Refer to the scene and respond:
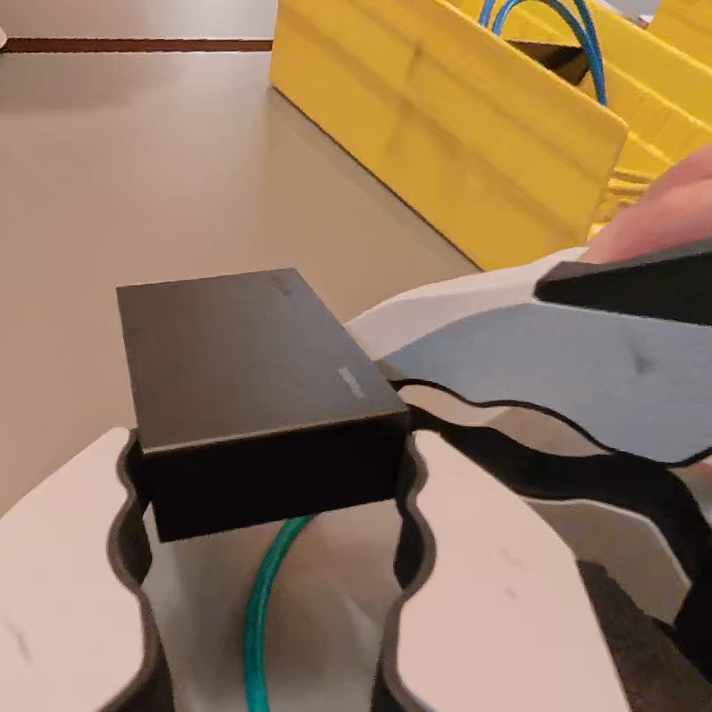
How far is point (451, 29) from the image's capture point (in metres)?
0.39

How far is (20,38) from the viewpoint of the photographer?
42.7 centimetres

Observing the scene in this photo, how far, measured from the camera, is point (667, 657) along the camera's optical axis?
0.243 feet

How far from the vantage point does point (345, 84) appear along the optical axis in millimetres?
454

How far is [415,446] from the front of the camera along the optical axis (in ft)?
0.39

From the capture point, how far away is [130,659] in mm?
65

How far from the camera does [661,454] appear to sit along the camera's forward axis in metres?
0.12

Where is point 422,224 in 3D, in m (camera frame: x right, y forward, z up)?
(0.038, 0.426, 0.076)

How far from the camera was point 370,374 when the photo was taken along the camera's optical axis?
13.2cm

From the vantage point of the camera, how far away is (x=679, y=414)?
0.12 meters

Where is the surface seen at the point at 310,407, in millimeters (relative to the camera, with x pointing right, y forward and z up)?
(-10, 120, -12)

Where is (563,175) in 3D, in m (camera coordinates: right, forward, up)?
(0.102, 0.358, 0.084)
